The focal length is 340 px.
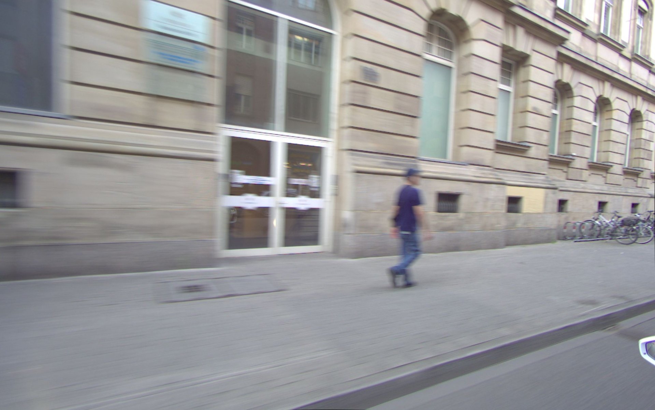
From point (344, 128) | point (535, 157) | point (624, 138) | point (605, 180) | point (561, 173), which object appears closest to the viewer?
point (344, 128)

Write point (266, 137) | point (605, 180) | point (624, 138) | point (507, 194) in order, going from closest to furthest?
point (266, 137) → point (507, 194) → point (605, 180) → point (624, 138)

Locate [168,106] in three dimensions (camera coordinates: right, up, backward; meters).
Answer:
(-2.61, 1.56, -5.41)

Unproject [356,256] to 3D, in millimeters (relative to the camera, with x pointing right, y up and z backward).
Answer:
(544, -975, -6965)

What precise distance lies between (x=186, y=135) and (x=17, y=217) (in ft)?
7.85

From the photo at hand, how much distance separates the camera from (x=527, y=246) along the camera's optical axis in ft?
30.9

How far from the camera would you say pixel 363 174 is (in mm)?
7028

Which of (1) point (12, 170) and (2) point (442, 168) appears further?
(2) point (442, 168)

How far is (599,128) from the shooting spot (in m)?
15.2

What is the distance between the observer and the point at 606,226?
40.9 feet

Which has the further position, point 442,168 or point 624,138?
point 624,138

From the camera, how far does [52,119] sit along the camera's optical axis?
4.58m

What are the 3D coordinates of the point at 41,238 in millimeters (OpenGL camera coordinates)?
(-3833, -398, -4455)

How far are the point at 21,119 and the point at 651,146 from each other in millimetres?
25210

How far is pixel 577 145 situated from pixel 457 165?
28.4 ft

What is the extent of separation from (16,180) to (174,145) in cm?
199

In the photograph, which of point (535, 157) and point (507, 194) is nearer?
point (507, 194)

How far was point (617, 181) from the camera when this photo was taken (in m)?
15.9

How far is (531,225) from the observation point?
35.3 feet

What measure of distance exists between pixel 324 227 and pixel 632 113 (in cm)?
1851

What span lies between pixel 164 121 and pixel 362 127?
12.7 feet

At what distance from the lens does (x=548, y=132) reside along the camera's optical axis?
13.6m

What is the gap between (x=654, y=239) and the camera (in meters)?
12.8
